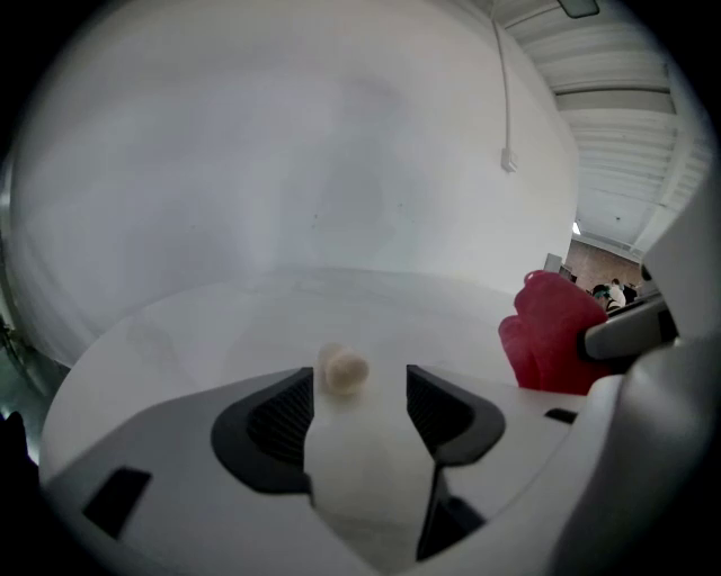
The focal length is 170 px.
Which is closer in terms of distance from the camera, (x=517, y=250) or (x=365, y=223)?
(x=365, y=223)

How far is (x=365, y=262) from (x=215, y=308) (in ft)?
1.269

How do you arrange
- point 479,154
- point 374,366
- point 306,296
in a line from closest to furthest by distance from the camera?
point 374,366 < point 306,296 < point 479,154

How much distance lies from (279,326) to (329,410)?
0.129 metres

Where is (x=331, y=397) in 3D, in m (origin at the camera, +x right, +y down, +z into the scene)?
(-0.027, 0.101, 0.138)

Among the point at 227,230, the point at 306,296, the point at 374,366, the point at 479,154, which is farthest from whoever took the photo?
the point at 479,154

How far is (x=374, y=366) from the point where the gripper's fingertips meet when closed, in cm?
7.6

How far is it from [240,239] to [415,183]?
50.8 centimetres

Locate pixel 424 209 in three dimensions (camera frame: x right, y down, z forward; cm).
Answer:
(19.8, -24.7, 49.0)

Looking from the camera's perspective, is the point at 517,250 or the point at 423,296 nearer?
the point at 423,296

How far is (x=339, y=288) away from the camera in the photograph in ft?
1.159

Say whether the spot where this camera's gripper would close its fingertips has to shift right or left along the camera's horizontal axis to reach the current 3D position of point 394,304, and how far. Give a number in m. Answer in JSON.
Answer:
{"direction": "right", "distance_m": 0.057}

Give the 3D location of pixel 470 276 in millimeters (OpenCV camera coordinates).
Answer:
(453, -48, 635)

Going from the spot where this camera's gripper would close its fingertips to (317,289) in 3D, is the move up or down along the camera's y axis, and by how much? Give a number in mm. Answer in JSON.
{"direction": "up", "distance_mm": 49}

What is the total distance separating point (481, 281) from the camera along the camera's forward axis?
0.664 metres

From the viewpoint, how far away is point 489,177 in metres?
0.509

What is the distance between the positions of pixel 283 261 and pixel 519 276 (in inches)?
44.86

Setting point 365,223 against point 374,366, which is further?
point 365,223

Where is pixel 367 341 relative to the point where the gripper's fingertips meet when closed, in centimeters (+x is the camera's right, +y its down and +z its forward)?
(0.1, 1.7, 10.7)

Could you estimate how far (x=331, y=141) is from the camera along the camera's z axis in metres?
0.340

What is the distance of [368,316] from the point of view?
0.897 ft

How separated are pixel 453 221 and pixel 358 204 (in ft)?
1.139

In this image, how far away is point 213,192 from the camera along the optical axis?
29.7 centimetres

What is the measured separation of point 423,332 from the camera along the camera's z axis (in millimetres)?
253

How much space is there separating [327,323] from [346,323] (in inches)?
1.10

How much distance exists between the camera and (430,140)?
0.404 meters

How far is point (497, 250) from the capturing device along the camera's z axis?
63.3 centimetres
